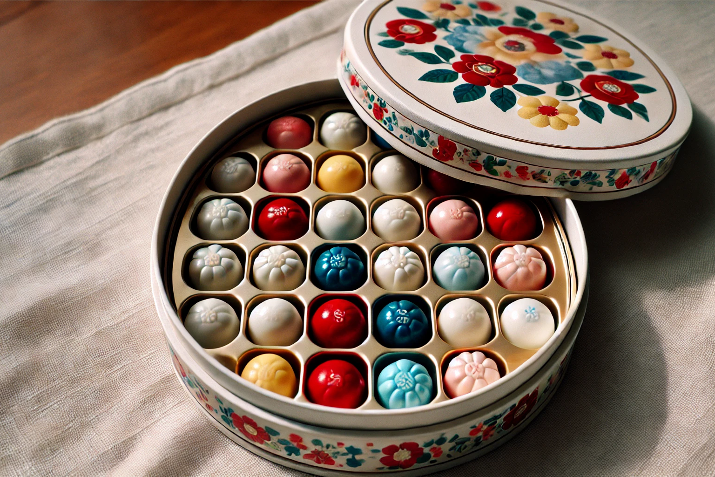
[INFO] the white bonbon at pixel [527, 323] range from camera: 16 inches
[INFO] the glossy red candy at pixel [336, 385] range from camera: 15 inches
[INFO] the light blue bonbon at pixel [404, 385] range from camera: 15 inches
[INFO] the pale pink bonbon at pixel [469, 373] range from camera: 15 inches
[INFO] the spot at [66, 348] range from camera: 17 inches
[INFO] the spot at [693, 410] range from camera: 17 inches
